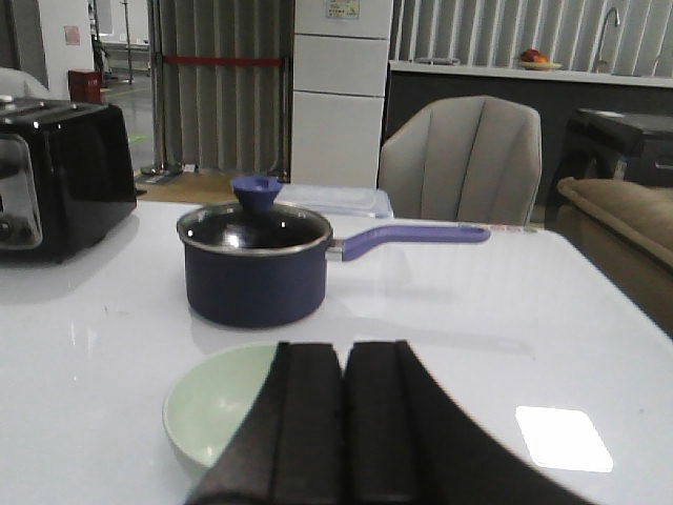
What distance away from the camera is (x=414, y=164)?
156.5 centimetres

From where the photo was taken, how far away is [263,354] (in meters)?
0.425

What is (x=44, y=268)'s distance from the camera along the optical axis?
0.655 metres

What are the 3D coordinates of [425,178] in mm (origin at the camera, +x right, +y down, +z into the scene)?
(282, -189, 1584)

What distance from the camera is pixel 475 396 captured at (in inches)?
18.49

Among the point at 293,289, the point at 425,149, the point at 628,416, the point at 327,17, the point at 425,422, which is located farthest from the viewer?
the point at 327,17

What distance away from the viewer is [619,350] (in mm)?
556

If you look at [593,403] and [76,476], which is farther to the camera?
[593,403]

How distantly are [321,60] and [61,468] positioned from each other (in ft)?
9.614

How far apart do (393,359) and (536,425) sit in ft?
1.270

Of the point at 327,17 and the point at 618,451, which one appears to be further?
the point at 327,17

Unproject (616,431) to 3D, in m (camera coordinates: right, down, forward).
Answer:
(0.237, 0.160, 0.436)

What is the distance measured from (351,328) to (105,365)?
246mm

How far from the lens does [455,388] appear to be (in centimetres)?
47.8

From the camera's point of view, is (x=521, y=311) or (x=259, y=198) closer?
(x=259, y=198)

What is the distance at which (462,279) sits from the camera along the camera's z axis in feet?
2.311

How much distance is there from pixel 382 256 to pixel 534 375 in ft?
0.999

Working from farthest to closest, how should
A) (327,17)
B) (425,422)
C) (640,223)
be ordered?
1. (327,17)
2. (640,223)
3. (425,422)

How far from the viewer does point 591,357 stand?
0.542m

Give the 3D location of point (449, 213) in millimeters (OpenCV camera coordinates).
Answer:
(359, -84, 1598)

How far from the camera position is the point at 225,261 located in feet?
1.688

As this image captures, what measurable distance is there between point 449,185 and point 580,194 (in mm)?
432

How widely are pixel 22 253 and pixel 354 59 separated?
264.3cm
